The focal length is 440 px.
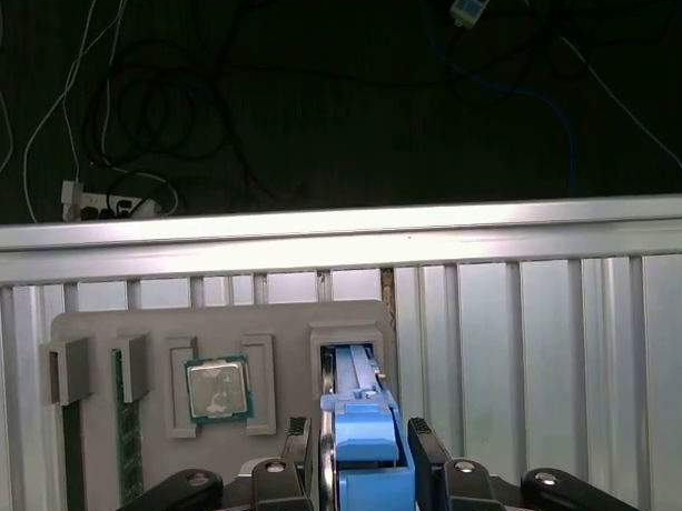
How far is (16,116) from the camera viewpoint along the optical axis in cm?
111.3

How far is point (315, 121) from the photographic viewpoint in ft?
3.651

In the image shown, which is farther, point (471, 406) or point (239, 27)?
point (239, 27)

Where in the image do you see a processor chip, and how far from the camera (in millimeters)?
(217,390), 254 millimeters

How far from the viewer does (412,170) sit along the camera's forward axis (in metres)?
1.119

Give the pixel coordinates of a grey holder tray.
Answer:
(283, 320)

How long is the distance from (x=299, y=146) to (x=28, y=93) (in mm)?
708

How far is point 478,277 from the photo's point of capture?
0.914 ft

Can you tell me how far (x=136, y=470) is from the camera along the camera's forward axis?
0.836 feet

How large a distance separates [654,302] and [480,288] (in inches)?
4.50

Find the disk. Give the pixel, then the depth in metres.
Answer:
[365,447], 0.117 metres

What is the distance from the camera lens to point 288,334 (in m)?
0.267

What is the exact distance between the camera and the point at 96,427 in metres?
0.264

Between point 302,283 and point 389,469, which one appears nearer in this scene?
point 389,469

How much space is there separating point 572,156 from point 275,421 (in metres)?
1.134

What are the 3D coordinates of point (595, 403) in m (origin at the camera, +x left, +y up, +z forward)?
(-0.164, -0.096, 0.279)

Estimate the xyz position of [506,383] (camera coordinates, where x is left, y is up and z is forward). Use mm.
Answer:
(-106, -82, 278)

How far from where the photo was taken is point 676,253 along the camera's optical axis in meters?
0.282

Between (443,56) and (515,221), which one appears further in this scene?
(443,56)

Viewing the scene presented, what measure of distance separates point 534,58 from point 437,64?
0.820 feet
